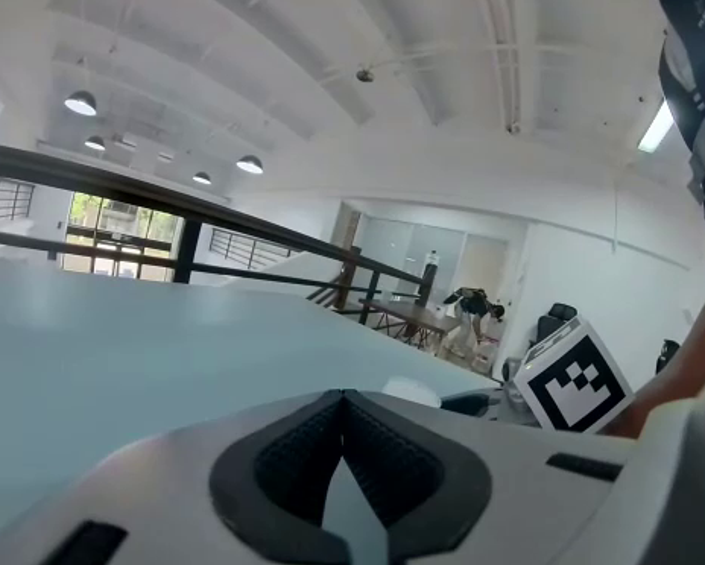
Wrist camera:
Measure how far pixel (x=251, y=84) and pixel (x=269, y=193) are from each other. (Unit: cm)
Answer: Roughly 264.5cm in a straight line.
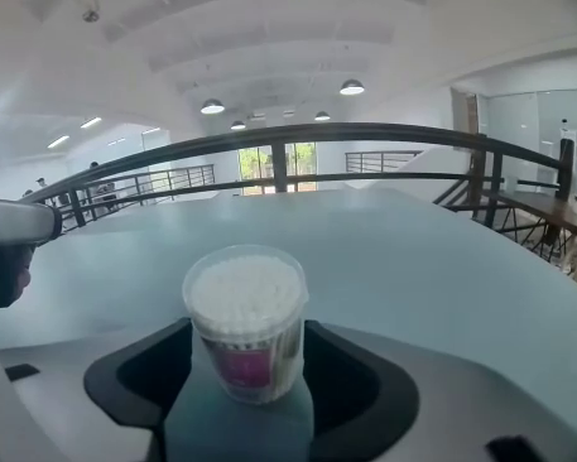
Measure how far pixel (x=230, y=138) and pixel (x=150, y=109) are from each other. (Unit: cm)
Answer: Roughly 499.9cm in a straight line.
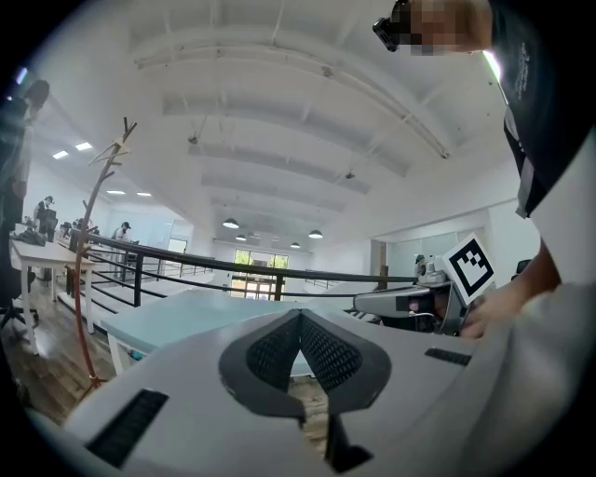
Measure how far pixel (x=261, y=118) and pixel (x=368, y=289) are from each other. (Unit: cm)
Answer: Roughly 463.9cm in a straight line.
